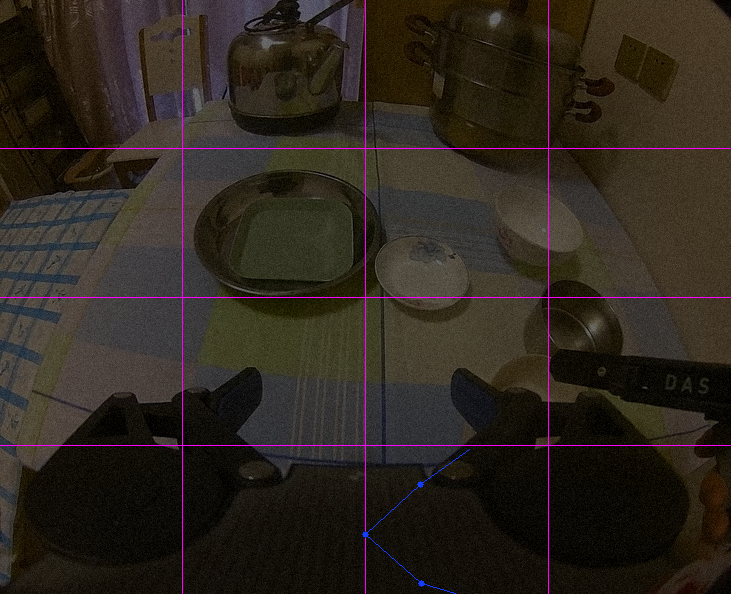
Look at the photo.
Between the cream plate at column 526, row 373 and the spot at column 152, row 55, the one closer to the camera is the cream plate at column 526, row 373.
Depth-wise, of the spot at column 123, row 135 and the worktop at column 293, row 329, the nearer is the worktop at column 293, row 329.
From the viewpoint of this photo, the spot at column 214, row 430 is 72 millimeters away.
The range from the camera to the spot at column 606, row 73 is 463 millimeters.
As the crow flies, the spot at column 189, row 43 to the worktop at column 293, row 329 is 1550 millimeters.
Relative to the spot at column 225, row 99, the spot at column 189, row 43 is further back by 425 millimeters.
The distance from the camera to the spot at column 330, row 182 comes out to 434 millimeters.
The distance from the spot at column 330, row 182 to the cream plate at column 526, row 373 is 328 millimeters.
